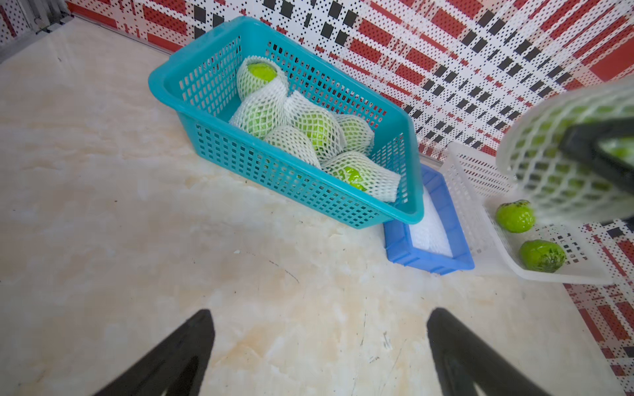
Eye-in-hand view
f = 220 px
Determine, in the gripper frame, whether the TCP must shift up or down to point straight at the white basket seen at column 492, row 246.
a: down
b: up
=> a: down
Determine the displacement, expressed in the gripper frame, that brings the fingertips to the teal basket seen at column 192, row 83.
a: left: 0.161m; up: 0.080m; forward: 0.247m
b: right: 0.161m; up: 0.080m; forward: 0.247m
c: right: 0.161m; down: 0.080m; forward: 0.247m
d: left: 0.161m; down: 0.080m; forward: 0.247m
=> a: left: 0.161m; up: 0.080m; forward: 0.247m
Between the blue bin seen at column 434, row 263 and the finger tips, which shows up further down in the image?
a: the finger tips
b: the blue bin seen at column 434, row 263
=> a: the finger tips
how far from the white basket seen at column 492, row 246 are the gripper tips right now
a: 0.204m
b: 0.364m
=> b: 0.364m
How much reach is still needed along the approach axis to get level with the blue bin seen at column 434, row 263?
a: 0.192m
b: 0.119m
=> a: 0.192m
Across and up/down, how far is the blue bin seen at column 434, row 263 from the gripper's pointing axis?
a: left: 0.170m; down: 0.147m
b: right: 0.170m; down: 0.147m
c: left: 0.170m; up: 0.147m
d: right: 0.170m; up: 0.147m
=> b: right: 0.170m; down: 0.147m
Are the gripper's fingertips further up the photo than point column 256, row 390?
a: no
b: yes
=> b: yes
